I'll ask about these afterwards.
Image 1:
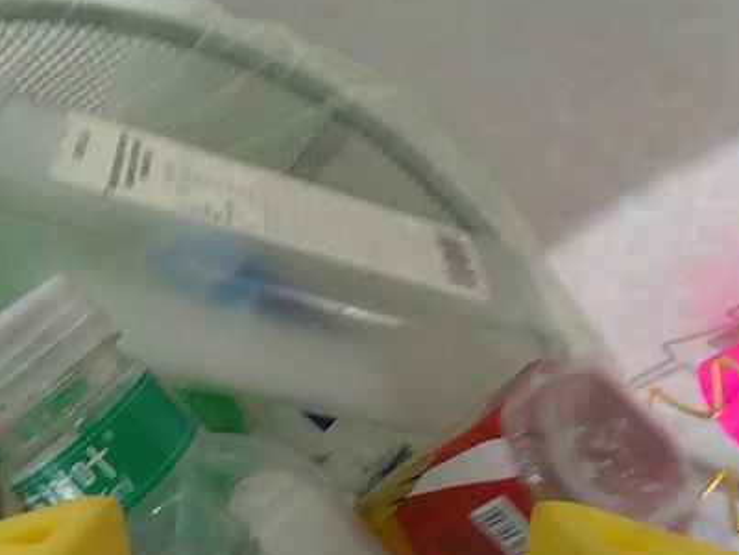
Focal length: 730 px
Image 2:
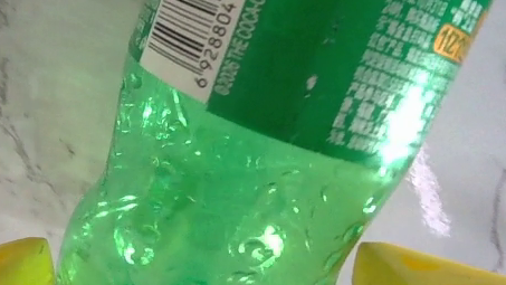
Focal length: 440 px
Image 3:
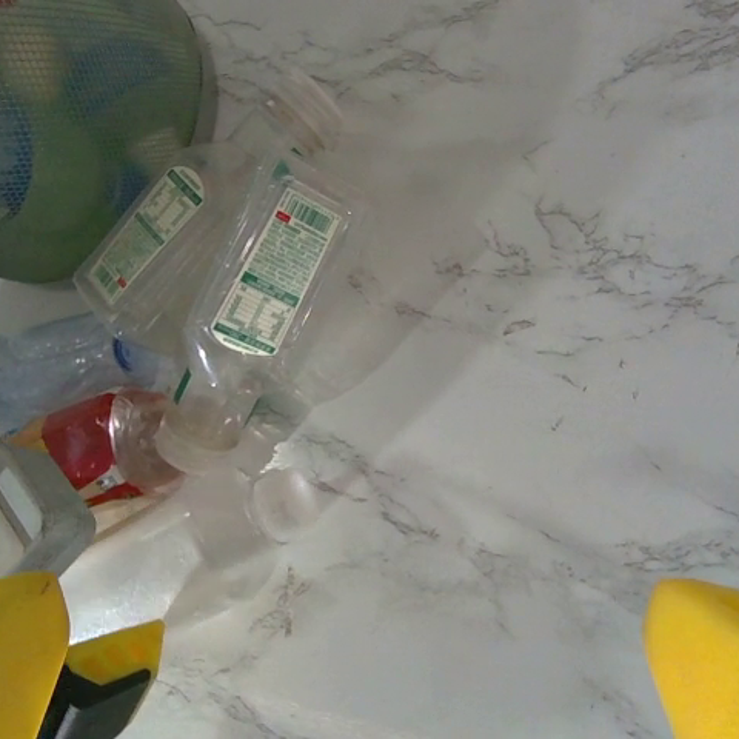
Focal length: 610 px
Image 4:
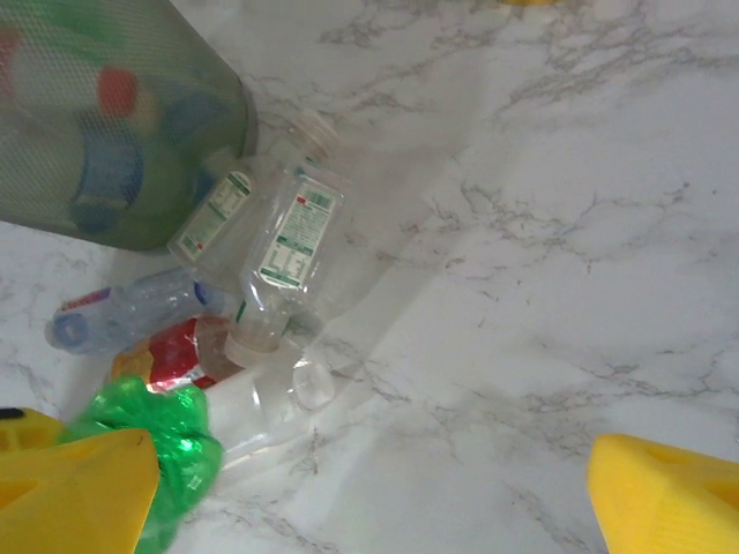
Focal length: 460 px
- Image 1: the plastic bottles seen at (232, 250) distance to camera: 19.6 cm
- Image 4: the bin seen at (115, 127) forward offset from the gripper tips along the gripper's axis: 24.5 cm
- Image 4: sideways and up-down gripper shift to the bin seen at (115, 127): Left by 17.2 cm, then up by 3.9 cm
